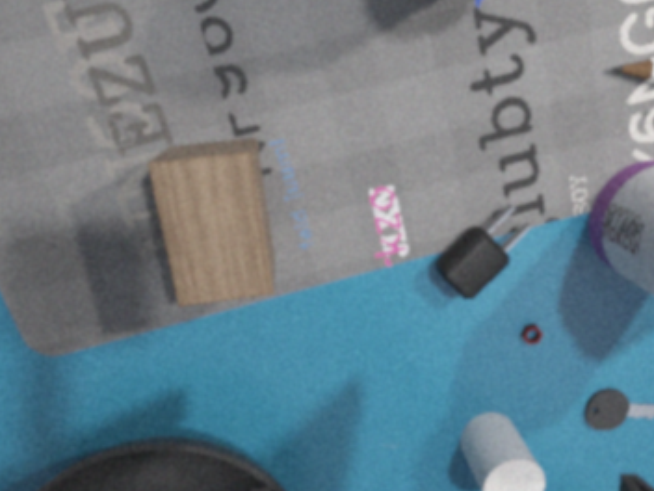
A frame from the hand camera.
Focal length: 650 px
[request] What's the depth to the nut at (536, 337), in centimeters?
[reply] 32.5cm
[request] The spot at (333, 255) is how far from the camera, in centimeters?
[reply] 30.9cm
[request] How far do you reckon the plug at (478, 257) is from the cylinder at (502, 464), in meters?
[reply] 0.100m
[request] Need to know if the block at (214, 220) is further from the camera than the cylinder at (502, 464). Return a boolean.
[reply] False
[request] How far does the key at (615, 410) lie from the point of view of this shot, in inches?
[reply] 13.4in
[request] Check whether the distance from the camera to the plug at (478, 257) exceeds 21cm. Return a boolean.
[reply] True
